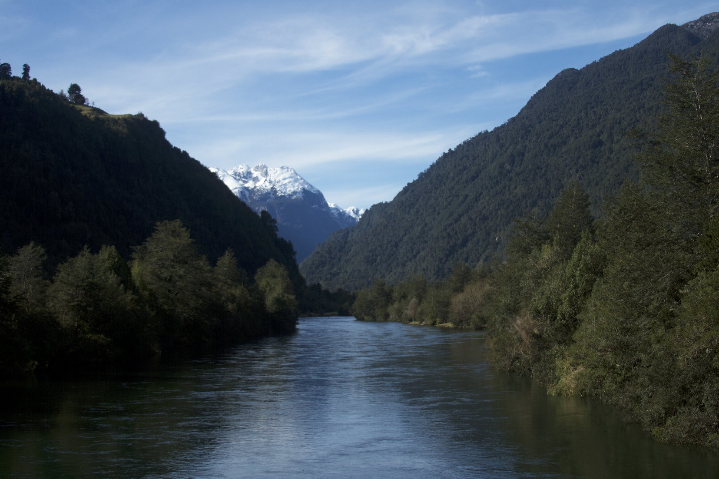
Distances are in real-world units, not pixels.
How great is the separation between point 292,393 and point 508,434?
17.7 meters

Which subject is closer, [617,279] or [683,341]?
[683,341]

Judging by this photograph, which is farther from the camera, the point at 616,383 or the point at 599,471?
the point at 616,383

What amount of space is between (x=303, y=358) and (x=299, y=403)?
1092 inches

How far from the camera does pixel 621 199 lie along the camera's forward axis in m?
40.5

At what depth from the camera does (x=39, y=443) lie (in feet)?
89.5

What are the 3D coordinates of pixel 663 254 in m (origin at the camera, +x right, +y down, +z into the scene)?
(14.21, 0.71, 29.39)

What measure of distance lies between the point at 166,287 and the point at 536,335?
5056 cm

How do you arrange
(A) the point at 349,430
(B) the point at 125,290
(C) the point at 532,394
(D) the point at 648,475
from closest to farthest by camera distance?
1. (D) the point at 648,475
2. (A) the point at 349,430
3. (C) the point at 532,394
4. (B) the point at 125,290

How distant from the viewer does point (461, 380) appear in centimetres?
4748

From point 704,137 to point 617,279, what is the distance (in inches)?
311

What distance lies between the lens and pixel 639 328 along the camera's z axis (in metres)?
30.8

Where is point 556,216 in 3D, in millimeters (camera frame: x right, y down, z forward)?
(22434, -2572, 71411)

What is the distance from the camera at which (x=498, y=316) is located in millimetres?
56116

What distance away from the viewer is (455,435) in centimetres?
2982

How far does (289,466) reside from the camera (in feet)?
81.7

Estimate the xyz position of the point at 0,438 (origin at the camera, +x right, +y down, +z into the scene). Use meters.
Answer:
(-15.94, 8.82, 27.95)

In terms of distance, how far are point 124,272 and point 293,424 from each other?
42467 millimetres

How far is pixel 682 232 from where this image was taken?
29.4 m

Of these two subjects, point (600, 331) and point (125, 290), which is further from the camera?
point (125, 290)

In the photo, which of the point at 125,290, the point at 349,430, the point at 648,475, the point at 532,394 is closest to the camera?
the point at 648,475

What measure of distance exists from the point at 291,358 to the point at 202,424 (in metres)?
35.4

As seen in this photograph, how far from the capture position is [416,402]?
38800 millimetres
